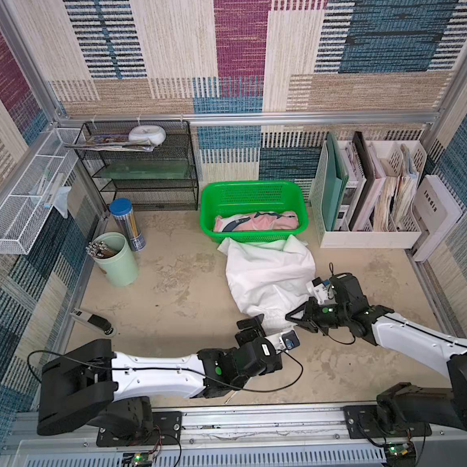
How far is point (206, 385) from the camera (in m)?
0.547
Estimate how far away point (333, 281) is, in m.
0.724
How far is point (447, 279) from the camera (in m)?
0.972
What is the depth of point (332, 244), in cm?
107.3
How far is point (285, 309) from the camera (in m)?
0.856
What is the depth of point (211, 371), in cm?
58.3
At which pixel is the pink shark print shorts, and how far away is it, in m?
(263, 220), 1.072 m
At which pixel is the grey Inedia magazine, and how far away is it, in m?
(437, 209), 0.946 m
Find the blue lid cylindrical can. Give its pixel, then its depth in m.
(121, 209), 0.941 m
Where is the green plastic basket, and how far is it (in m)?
(260, 211), 1.098 m
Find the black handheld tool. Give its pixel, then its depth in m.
(102, 323), 0.872 m
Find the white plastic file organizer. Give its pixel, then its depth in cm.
(383, 209), 101.1 cm
